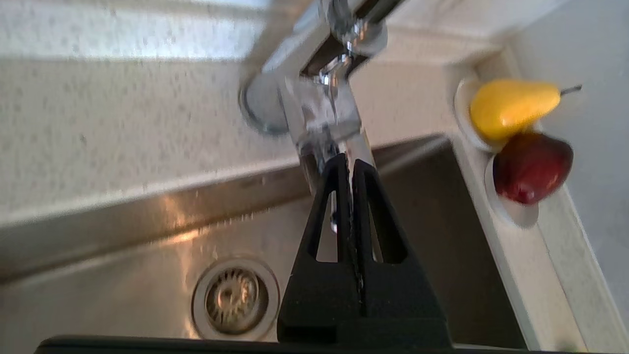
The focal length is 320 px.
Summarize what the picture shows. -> A black gripper is held over a metal sink with a faucet, set in a speckled light countertop with a pear and a dark red fruit at the side.
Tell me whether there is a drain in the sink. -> Yes, there is a round metal drain in the sink.
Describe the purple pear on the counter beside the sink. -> The pear beside the sink is yellow, not purple.
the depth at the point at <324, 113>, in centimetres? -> It's 20.2 cm away.
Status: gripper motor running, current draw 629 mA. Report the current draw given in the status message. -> 629 mA
